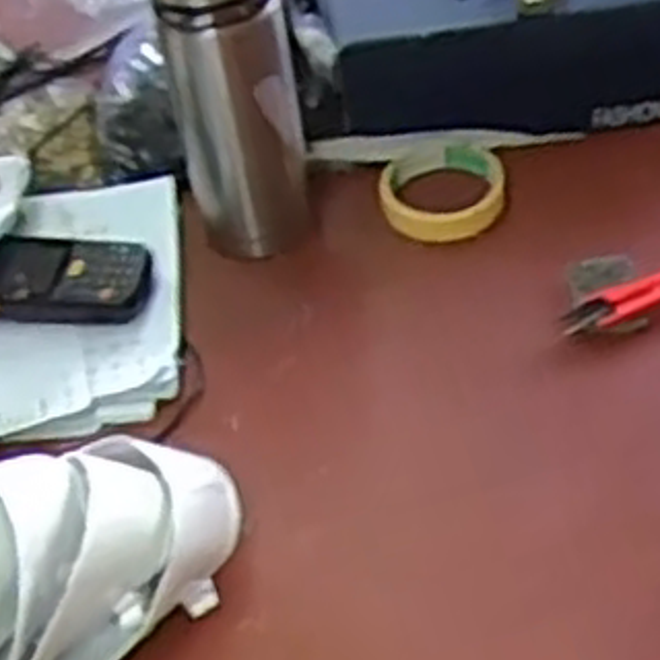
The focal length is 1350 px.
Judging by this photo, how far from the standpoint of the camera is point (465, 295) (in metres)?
0.884

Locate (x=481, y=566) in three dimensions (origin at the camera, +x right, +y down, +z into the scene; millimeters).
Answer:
(84, 131, 741)

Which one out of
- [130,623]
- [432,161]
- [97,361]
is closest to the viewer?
[130,623]

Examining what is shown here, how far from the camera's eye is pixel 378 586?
0.742 metres

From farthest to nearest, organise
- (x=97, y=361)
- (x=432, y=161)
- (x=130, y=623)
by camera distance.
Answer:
(x=432, y=161)
(x=97, y=361)
(x=130, y=623)

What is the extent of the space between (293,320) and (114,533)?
0.244m

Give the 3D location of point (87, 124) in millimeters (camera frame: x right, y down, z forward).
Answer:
(-175, -149, 1028)

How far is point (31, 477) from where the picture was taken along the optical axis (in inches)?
28.46

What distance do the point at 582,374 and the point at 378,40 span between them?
0.938 ft

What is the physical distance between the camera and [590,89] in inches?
38.24

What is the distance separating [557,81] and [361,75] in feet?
0.461

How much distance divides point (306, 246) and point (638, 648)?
0.384m

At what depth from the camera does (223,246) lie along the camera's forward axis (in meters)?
0.961

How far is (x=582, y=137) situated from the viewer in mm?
1004

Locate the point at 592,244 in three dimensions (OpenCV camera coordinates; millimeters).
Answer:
(177, -58, 906)

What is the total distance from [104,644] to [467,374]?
27.7cm

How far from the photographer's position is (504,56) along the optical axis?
94.6 cm

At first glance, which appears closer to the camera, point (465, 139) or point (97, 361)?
point (97, 361)

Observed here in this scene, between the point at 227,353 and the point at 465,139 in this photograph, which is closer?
the point at 227,353

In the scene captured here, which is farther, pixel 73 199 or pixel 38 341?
pixel 73 199

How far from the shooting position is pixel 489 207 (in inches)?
36.42

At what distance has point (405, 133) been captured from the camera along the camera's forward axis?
3.250ft

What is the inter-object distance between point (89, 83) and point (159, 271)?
0.218 m
